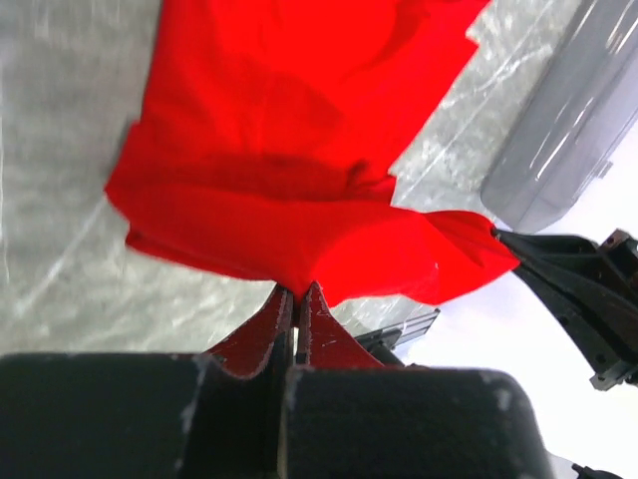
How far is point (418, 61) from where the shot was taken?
0.990 feet

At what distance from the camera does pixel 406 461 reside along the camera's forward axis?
0.03m

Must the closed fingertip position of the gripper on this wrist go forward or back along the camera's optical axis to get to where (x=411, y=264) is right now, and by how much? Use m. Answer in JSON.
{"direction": "forward", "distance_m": 0.064}

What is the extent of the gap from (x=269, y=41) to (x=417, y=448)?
0.24m

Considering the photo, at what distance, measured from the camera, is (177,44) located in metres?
0.19

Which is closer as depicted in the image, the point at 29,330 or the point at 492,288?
the point at 29,330

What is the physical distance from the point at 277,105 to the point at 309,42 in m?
0.04

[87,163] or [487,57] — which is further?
[487,57]

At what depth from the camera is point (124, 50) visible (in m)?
0.18

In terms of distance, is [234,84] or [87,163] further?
[234,84]

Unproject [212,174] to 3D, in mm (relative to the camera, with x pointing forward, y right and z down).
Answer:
(251, -67, -44)

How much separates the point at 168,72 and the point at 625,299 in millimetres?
308

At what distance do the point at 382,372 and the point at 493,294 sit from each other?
2.967 ft

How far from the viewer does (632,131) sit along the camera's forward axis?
70.7cm

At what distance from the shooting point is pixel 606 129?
63.1cm

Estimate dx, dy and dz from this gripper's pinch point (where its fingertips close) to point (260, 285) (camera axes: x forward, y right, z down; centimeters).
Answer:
(22.0, -4.8, 2.4)

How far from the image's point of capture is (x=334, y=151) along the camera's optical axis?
30.7 cm

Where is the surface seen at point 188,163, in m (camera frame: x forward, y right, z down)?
(0.237, -0.078, -0.048)

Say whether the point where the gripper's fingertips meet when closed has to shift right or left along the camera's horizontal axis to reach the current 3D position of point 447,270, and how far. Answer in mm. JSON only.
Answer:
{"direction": "right", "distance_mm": 88}

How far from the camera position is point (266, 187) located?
0.921 feet

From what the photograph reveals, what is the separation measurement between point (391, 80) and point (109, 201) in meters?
0.21

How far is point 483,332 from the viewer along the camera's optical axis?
86.1cm

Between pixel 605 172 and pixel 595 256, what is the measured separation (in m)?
0.58

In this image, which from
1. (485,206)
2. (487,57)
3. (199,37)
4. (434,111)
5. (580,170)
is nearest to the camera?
(199,37)

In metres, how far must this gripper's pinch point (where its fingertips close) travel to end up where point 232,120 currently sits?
0.14

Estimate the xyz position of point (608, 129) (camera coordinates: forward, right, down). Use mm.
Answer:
(640, 483, -187)

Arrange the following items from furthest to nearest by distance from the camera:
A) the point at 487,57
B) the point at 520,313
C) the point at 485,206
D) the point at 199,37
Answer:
1. the point at 520,313
2. the point at 485,206
3. the point at 487,57
4. the point at 199,37
